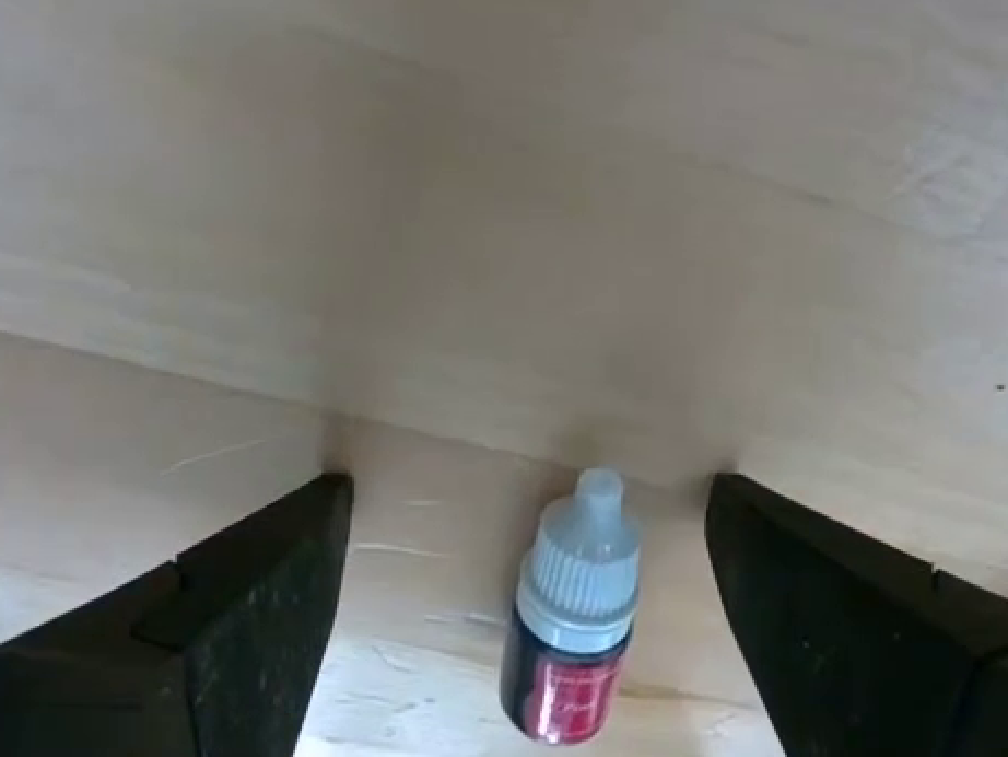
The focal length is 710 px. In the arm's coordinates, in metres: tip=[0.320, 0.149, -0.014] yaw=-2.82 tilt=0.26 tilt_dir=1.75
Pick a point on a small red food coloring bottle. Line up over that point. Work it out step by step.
Small red food coloring bottle: pixel (569, 644)
Where the gripper would land: (531, 502)
Gap right in the image ≈ 0.005 m
Gap up in the image ≈ -0.007 m
Image right, in the arm's axes = (cos(yaw), sin(yaw)) = (cos(-2.82), sin(-2.82)) = (-0.949, -0.316)
Image up, in the arm's axes = (-sin(yaw), cos(yaw)) = (0.316, -0.949)
Move = gap right × image right + gap up × image up = 0.005 × (-0.949, -0.316) + (-0.007) × (0.316, -0.949) = (-0.007, 0.005) m
Target = tip + move = (0.320, 0.149) + (-0.007, 0.005) = (0.313, 0.154) m
Length of the move = √((-0.007)² + 0.005²) = 0.009 m
Lined up already (within 0.02 m)? 0.009 < 0.02, so yes
